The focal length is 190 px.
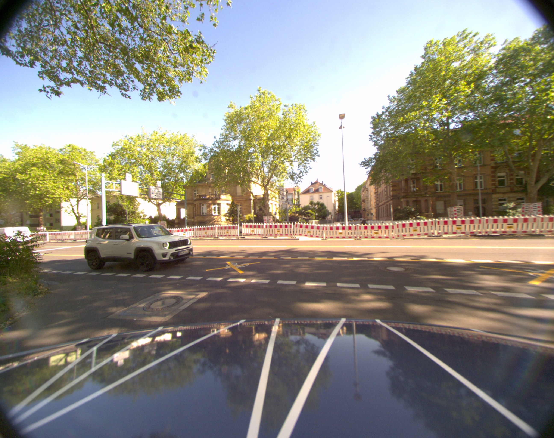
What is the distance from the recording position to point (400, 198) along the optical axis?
31.4m

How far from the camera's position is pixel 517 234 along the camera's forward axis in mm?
10555

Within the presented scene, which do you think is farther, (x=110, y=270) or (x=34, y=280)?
(x=110, y=270)

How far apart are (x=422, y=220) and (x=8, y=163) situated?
76.2 metres

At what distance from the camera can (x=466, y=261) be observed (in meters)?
6.64

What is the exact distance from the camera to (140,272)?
21.6 feet

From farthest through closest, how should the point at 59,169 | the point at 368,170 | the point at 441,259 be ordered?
the point at 59,169 → the point at 368,170 → the point at 441,259

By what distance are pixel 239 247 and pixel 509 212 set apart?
36.9m

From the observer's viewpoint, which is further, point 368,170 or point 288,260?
point 368,170

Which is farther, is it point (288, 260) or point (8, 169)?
point (8, 169)

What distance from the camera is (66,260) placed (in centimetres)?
1053

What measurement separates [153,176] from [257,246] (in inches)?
1074

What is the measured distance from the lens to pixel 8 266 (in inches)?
206

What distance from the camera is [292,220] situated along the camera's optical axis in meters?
33.3

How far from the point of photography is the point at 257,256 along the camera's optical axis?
352 inches

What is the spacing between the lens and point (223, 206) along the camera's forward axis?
39149 mm

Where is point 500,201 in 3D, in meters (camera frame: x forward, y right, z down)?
(29.50, 33.65, -2.95)

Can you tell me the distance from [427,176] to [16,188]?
74.6 metres

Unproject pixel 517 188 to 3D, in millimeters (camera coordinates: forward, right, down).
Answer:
(28638, 35288, -4798)

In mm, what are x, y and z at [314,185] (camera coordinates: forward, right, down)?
(72760, 13537, -13127)

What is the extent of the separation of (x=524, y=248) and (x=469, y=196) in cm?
2920

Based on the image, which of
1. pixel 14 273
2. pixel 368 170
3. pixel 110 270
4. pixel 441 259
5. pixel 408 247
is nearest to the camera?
pixel 14 273

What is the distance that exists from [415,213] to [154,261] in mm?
33237
